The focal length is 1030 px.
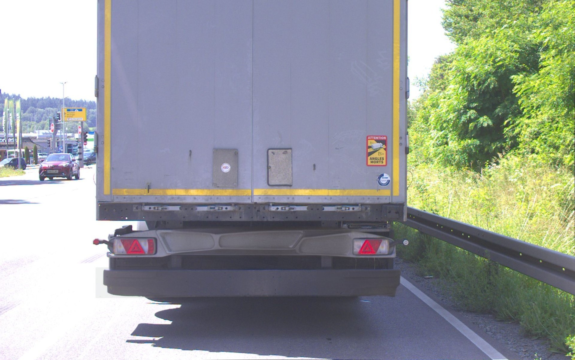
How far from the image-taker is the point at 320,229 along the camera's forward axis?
35.4 ft

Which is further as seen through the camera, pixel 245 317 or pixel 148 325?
pixel 245 317

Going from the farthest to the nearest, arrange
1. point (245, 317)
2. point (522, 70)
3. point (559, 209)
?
point (522, 70)
point (559, 209)
point (245, 317)

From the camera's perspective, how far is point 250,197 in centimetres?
835

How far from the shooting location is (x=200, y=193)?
8.34m

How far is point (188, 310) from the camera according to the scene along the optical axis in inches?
401

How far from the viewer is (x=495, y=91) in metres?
29.1

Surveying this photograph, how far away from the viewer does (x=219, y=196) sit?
8297mm

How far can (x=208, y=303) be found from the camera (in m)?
10.8

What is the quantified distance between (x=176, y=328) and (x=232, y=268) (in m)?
0.95

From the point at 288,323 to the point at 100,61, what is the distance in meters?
2.91

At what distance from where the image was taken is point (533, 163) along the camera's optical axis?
24078 millimetres

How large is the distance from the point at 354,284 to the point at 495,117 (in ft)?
69.6

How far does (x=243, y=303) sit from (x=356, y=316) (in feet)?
4.55

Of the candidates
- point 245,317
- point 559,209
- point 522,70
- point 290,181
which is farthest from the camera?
point 522,70

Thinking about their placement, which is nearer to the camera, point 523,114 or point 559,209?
point 559,209

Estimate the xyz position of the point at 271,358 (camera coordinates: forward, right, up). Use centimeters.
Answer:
(787, -11, -139)

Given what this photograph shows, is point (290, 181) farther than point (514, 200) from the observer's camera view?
No

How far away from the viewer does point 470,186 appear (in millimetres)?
24693

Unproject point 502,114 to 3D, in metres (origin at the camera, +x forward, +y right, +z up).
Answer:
(29.11, 6.15, 1.74)

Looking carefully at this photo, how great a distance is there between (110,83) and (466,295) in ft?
14.6

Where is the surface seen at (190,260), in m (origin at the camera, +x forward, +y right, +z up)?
(8.77, -0.81, -0.72)

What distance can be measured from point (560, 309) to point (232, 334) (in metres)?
2.90
